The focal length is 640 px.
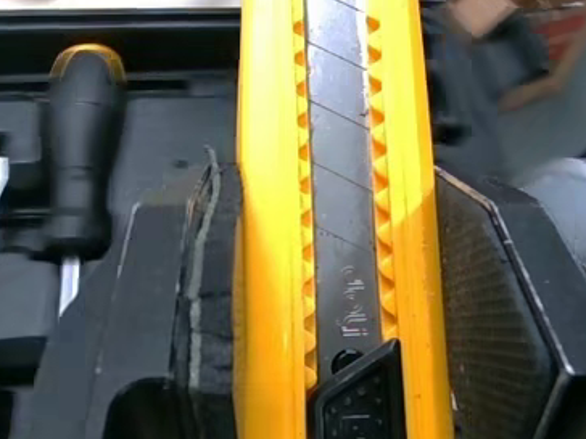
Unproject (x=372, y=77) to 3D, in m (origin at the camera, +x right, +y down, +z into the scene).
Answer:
(0.012, -0.022, 0.098)

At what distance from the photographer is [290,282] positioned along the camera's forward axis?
0.274ft

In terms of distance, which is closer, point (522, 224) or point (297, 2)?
point (522, 224)

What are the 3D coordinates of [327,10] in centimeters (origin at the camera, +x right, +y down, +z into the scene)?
(0.6, -3.4, 10.4)

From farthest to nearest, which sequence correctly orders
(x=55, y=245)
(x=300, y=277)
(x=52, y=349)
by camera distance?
(x=55, y=245) > (x=300, y=277) > (x=52, y=349)

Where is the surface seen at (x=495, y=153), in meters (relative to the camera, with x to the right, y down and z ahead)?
(0.065, -0.021, 0.203)

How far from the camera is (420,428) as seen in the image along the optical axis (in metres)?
0.08

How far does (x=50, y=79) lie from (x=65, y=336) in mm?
169

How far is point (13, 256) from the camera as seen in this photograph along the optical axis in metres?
0.17

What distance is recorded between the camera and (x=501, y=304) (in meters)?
0.07

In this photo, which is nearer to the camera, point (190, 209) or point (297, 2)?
point (190, 209)

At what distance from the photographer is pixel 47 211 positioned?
0.19 meters

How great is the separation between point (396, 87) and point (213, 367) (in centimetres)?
5.7

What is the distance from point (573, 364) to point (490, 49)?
182 mm

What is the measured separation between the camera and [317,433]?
81 mm

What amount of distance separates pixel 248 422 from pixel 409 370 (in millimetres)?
22

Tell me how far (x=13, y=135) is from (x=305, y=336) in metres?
0.15

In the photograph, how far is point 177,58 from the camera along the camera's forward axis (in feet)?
0.71

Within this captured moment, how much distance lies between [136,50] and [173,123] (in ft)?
0.10

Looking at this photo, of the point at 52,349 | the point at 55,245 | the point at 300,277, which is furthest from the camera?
the point at 55,245

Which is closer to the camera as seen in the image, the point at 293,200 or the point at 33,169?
the point at 293,200

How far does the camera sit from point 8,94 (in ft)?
0.69

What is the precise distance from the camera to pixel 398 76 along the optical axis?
9.8cm
